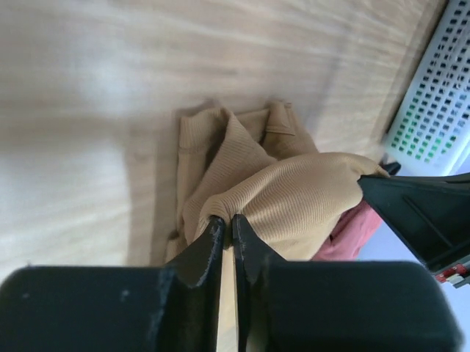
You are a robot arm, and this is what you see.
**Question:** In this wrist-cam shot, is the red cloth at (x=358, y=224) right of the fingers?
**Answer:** Yes.

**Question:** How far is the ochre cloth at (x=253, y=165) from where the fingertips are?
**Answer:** 0.045 m.

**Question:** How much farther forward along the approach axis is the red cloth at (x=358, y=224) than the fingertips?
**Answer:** 0.153 m.

